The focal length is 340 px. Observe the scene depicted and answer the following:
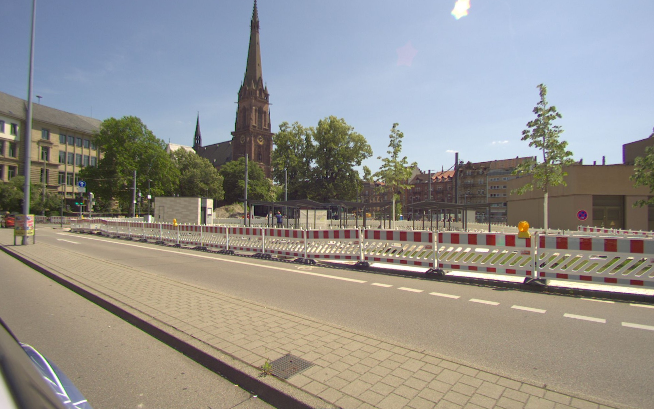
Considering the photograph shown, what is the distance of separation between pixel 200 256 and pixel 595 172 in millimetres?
21788

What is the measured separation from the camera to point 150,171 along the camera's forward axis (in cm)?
7014

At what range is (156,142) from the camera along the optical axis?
230 ft

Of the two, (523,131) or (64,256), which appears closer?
(64,256)

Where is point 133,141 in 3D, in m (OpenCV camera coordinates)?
(-37.10, -11.74, 67.00)

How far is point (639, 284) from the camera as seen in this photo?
21.6 ft

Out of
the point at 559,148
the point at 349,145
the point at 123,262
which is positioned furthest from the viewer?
the point at 349,145

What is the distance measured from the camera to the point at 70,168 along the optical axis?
248 feet

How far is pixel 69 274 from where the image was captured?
7.35 meters

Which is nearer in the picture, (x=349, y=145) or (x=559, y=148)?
(x=559, y=148)

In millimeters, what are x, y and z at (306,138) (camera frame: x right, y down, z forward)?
(-3319, -13126, 70686)

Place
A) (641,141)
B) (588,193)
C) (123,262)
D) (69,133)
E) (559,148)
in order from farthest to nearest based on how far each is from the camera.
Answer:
1. (69,133)
2. (641,141)
3. (588,193)
4. (559,148)
5. (123,262)

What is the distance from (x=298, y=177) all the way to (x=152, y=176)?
95.8ft

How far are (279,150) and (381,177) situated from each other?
190 ft

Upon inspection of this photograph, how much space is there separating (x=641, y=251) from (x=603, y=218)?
16696mm

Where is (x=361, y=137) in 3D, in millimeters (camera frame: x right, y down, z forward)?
(7347, -11941, 63466)

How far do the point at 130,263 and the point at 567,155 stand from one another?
14.0 m

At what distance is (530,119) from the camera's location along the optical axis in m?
11.7

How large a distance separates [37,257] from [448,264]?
12.5 m

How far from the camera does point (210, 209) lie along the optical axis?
28989 mm

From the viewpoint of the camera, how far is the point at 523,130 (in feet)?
37.4

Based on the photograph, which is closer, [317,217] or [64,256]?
[64,256]

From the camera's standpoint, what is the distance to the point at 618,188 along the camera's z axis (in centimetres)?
1944
